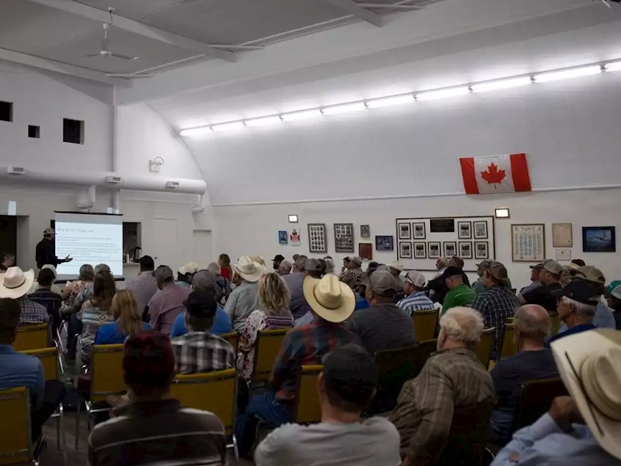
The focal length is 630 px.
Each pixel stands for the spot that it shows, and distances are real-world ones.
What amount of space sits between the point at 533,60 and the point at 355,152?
4.11 metres

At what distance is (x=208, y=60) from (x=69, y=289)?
18.8ft

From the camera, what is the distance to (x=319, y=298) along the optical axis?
369 cm

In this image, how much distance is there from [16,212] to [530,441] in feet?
40.0

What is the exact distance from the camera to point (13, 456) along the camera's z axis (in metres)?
3.12

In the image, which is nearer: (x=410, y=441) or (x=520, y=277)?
(x=410, y=441)

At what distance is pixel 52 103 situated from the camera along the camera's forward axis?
12.9m

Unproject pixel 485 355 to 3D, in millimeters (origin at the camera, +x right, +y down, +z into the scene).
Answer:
(1329, 927, 4744)

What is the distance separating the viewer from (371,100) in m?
11.4

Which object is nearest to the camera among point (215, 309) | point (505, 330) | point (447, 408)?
point (447, 408)

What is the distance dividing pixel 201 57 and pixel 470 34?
5.19m

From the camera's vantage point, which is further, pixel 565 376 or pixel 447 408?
pixel 447 408

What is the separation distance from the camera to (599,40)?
27.2 feet

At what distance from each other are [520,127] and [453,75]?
135cm

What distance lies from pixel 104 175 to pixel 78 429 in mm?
9262

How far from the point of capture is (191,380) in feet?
10.9

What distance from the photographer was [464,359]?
2.97 m

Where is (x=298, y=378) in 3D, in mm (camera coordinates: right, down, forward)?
(-64, 796, 3443)

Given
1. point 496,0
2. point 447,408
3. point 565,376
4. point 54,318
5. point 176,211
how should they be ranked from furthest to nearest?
point 176,211
point 496,0
point 54,318
point 447,408
point 565,376

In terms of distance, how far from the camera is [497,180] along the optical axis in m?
10.8

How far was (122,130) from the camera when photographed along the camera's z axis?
13978mm

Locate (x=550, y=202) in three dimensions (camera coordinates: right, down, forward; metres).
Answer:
(4.02, -0.51, 10.51)
